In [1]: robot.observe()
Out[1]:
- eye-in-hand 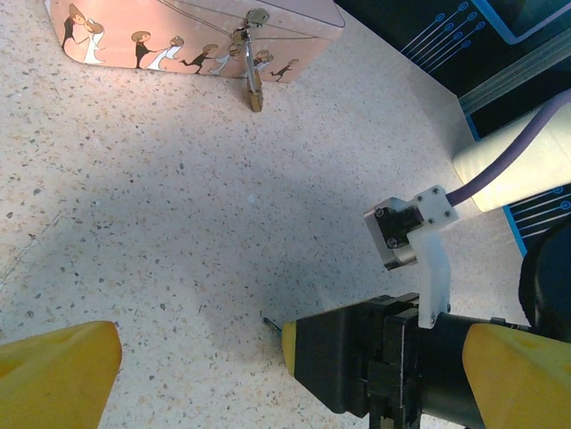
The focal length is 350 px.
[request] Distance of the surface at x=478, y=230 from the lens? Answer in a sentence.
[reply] From where the picture was taken, the surface at x=478, y=230 is about 591 mm away.
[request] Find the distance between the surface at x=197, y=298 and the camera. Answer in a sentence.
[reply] The range from the camera to the surface at x=197, y=298 is 230 mm.
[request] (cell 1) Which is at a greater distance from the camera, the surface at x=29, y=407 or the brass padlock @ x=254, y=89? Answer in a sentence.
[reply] Between the surface at x=29, y=407 and the brass padlock @ x=254, y=89, the one lying at greater depth is the brass padlock @ x=254, y=89.
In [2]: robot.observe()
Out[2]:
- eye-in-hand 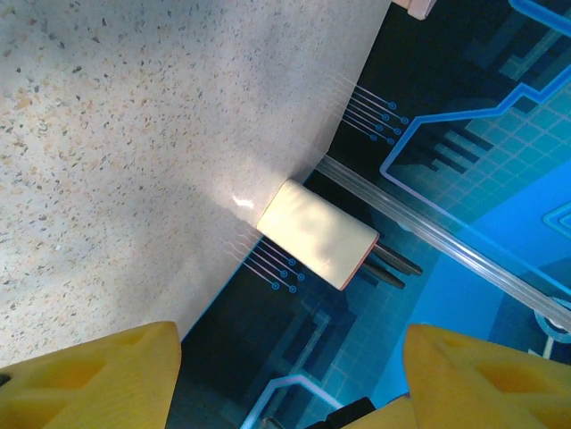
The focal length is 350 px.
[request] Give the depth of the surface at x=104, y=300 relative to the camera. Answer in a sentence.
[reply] From where the picture was taken, the surface at x=104, y=300 is about 287 mm away.
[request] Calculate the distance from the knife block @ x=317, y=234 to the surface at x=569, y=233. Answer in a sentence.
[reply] The real-world distance between the knife block @ x=317, y=234 and the surface at x=569, y=233 is approximately 540 mm.
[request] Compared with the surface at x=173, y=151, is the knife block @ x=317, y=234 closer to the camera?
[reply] No
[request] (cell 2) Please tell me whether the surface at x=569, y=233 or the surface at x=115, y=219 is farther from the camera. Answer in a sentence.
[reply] Of the surface at x=569, y=233 and the surface at x=115, y=219, the one farther from the camera is the surface at x=569, y=233.
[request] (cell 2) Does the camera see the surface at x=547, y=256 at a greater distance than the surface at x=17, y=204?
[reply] Yes
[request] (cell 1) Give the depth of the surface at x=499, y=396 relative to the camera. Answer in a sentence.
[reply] Along the camera's viewing axis, the surface at x=499, y=396 is 79 mm out.
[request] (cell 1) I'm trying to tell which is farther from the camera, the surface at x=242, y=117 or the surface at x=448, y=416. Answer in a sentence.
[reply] In terms of distance to the camera, between the surface at x=242, y=117 and the surface at x=448, y=416 the larger belongs to the surface at x=242, y=117.
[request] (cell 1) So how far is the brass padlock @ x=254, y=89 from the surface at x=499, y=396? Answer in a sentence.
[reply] The vector from the brass padlock @ x=254, y=89 to the surface at x=499, y=396 has a length of 294 mm.
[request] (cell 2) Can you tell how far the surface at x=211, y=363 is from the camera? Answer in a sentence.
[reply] The distance between the lens and the surface at x=211, y=363 is 750 mm.
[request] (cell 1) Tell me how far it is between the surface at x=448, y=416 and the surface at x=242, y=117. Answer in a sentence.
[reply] In the real scene, the surface at x=448, y=416 and the surface at x=242, y=117 are separated by 276 mm, point to point.
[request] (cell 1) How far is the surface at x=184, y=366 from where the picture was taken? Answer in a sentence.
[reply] The surface at x=184, y=366 has a depth from the camera of 207 mm.
